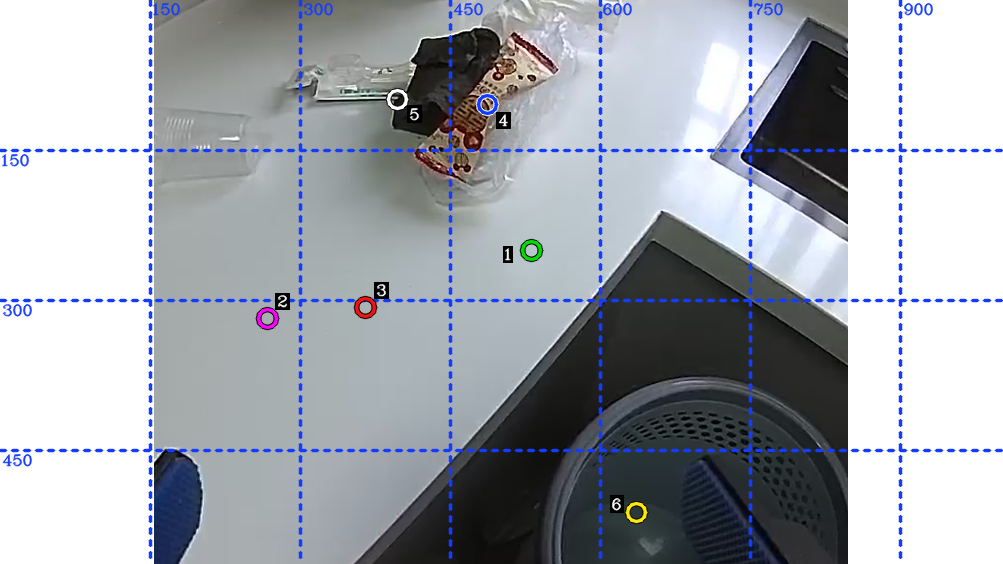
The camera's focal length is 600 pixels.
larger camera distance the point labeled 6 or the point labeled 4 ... the point labeled 6
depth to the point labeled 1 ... 0.46 metres
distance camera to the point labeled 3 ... 0.42 metres
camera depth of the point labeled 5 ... 0.52 metres
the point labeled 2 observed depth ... 0.41 metres
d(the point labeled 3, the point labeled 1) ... 0.13 metres
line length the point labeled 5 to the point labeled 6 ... 0.51 metres
